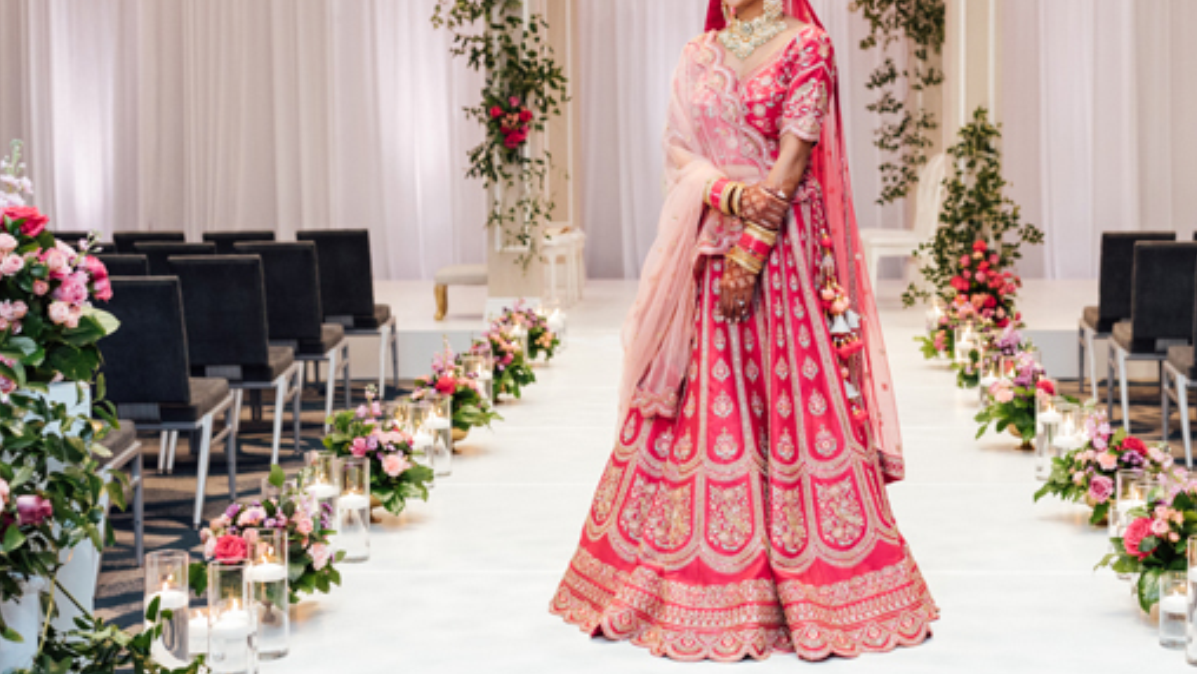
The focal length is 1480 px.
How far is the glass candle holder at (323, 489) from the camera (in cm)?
382.0
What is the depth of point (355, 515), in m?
3.855
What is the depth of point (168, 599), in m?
2.914
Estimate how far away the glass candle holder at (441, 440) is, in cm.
485.5
